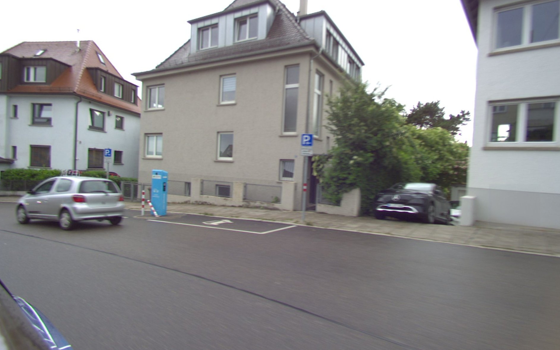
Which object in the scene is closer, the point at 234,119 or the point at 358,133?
the point at 358,133

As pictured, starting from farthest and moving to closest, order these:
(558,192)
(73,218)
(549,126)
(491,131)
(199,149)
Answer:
(199,149) → (549,126) → (491,131) → (558,192) → (73,218)

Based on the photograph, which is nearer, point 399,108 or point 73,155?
point 399,108

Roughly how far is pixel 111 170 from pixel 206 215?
1764 centimetres

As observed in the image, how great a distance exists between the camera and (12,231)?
312 inches

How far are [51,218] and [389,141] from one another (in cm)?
1146

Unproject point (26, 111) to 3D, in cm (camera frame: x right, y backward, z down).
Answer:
(-1877, -2171, -456)

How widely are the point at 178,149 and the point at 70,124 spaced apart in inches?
390

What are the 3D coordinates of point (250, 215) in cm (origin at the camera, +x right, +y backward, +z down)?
(-116, -1170, 154)

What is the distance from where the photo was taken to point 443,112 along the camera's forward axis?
1518 inches

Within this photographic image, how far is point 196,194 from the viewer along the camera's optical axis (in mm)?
15738

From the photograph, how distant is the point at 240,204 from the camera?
14.4m

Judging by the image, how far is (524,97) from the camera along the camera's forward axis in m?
9.33

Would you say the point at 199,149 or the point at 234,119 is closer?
the point at 234,119

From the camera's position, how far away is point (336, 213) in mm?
11680

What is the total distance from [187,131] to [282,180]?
6.92m

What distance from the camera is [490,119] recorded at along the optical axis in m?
9.88

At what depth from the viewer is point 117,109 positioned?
25.1 m

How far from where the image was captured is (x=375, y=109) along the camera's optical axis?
12.2m

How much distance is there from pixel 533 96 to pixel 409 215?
5091 mm

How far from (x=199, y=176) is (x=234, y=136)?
10.1 ft

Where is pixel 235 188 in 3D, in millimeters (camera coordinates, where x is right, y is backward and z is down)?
(-2184, -14476, 633)

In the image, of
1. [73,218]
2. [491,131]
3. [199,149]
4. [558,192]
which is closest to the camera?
[73,218]
